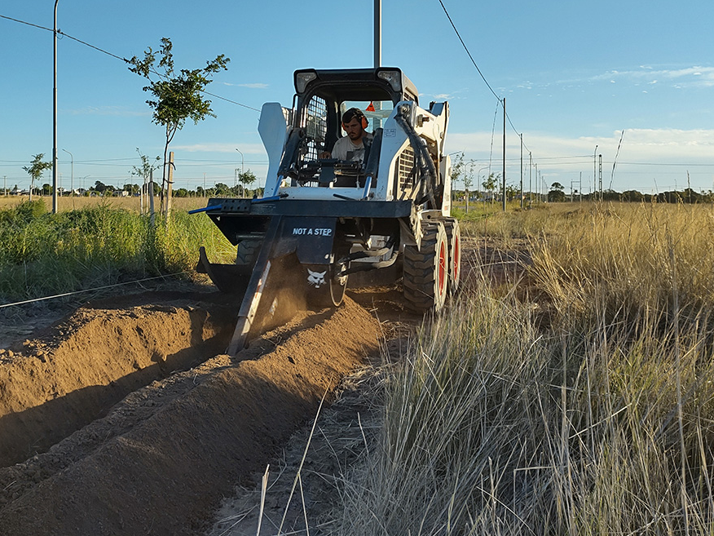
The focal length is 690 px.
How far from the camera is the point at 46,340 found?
5.57 metres

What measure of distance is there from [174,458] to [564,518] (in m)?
2.06

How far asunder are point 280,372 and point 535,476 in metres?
2.41

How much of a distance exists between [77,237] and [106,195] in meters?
2.38

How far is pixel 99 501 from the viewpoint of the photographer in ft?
10.3

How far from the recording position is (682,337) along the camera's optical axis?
3.83 metres

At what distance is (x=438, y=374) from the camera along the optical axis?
376cm

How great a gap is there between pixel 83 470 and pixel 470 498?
1.83 metres

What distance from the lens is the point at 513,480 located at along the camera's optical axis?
2.84 meters

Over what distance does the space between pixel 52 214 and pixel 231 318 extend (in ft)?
21.9

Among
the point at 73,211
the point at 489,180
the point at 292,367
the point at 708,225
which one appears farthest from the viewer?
the point at 489,180

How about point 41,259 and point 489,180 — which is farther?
point 489,180

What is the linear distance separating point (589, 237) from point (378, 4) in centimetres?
698

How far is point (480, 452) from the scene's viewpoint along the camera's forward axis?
126 inches

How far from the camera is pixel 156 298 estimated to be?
7.94 metres

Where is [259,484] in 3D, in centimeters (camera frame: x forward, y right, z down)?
(375, -53, 118)

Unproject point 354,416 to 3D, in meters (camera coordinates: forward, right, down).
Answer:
(4.64, -0.01, 1.00)

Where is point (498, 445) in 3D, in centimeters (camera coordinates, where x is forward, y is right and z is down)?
(330, 68, 85)

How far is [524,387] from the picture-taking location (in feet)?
11.6

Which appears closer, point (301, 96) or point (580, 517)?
point (580, 517)

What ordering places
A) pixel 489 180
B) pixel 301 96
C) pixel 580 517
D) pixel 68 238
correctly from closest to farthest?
pixel 580 517 < pixel 301 96 < pixel 68 238 < pixel 489 180

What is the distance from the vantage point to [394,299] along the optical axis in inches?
359

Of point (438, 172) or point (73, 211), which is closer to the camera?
point (438, 172)
